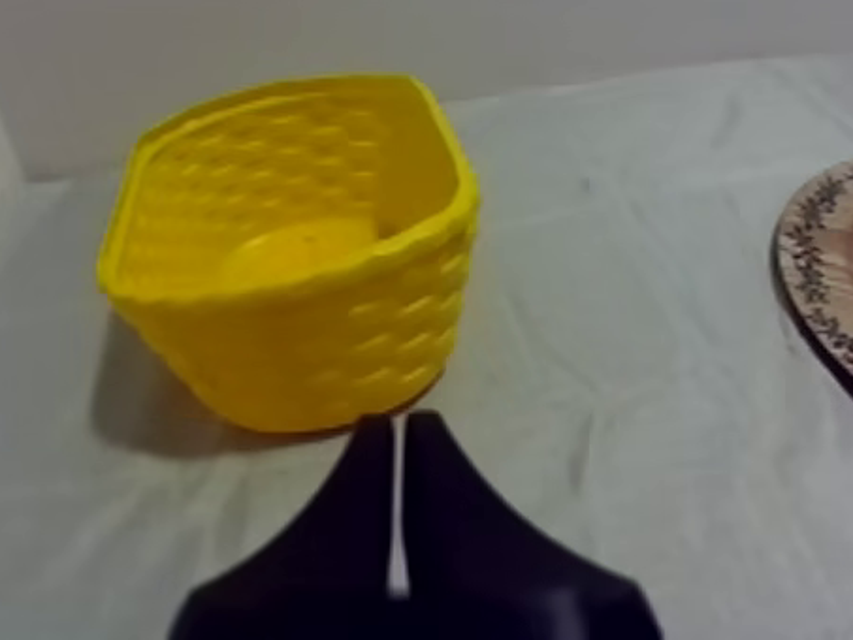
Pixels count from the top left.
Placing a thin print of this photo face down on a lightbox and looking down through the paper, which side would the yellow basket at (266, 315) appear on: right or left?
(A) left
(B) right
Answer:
(B)
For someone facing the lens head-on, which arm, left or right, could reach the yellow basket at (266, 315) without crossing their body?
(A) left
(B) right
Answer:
(B)
